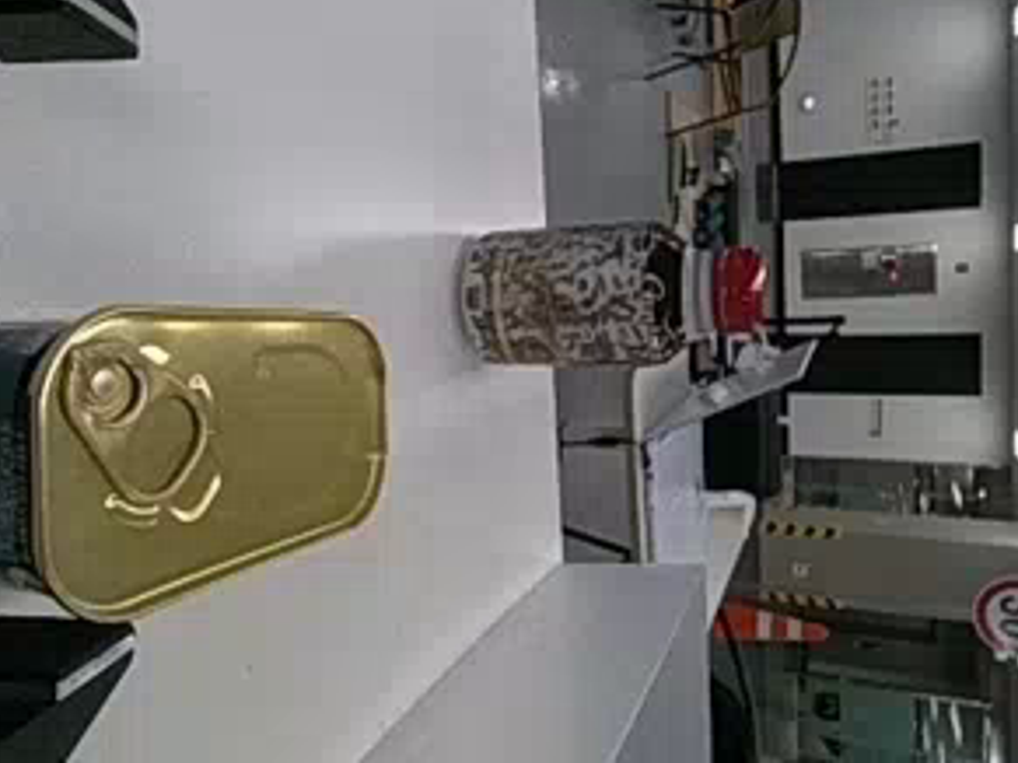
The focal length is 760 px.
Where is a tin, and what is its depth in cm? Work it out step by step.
Pixel: (141, 446)
Edges: (139, 309), (139, 614)
Span in the image = 614 - 309 = 305 px
Real span ≈ 5.8 cm
Distance from the camera = focal length · real span / span in the image = 760 · 5.8 / 305 = 14.5 cm
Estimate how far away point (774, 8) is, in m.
3.863
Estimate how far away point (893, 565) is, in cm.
603.6
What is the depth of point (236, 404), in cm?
16.6
